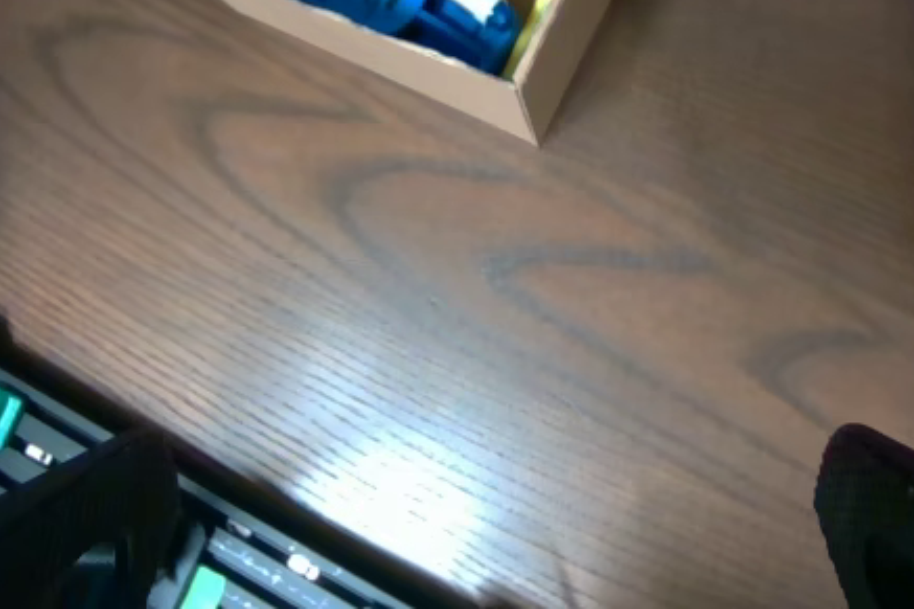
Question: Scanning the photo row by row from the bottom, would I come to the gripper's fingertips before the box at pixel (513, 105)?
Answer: Yes.

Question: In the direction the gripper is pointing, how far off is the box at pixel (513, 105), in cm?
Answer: Approx. 20.7 centimeters.

